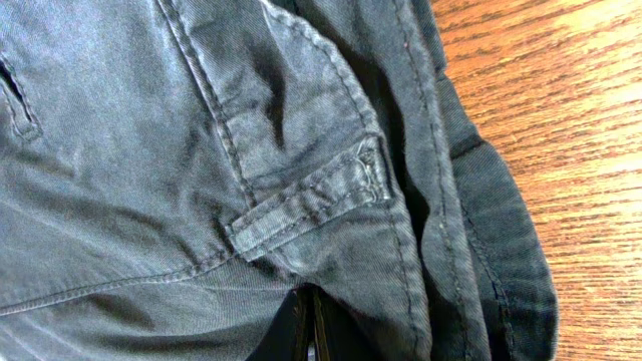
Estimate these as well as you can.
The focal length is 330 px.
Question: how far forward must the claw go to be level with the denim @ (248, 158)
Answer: Approx. 1.1 centimetres

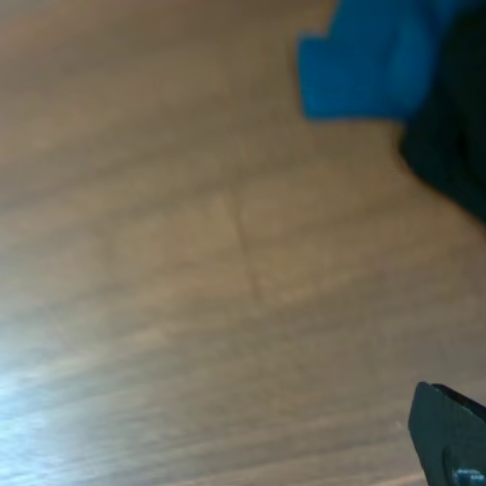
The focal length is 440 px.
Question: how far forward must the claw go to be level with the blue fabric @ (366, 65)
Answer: Approx. 30.4 centimetres

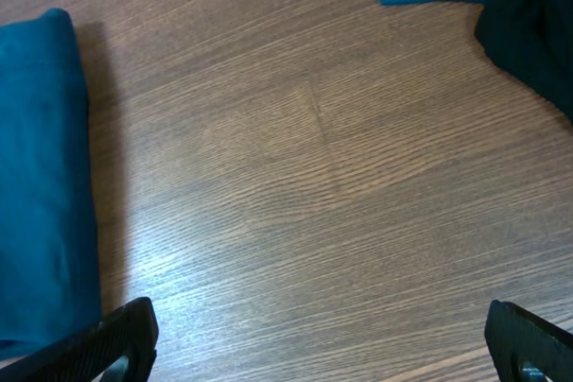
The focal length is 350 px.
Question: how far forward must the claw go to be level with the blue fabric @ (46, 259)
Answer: Approx. 12.9 centimetres

